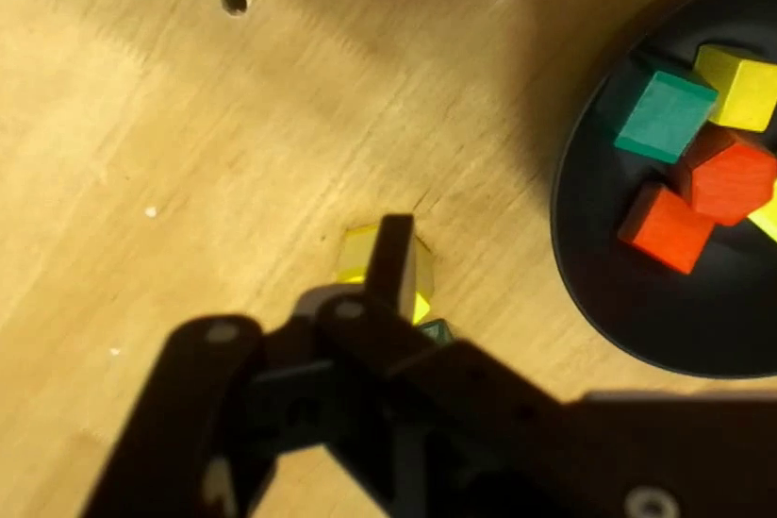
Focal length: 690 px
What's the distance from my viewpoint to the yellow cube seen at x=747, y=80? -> 26.4 cm.
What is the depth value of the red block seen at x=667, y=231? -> 29.3 cm.
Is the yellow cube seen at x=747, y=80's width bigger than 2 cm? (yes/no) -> Yes.
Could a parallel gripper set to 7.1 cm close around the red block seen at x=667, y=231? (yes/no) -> Yes.
